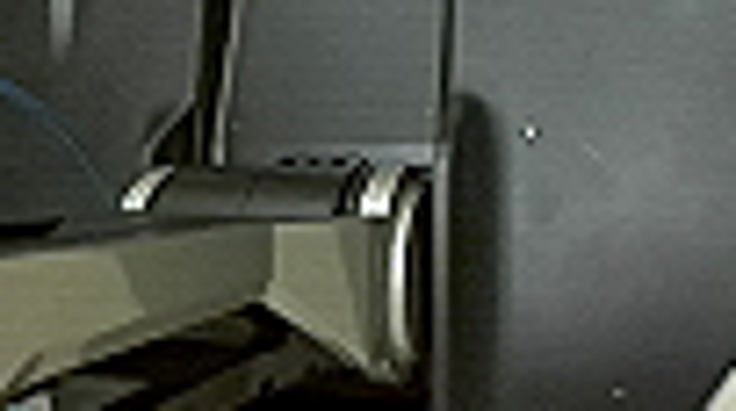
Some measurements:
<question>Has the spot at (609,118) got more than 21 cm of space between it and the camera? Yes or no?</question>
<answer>Yes.</answer>
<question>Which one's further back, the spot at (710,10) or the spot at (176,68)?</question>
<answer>The spot at (176,68) sits farther back.</answer>
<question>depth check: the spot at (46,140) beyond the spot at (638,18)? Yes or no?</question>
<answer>Yes.</answer>
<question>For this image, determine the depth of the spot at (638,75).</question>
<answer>It's roughly 37.6 cm from the lens.</answer>
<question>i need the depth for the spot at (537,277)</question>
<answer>Its depth is about 37.9 cm.</answer>
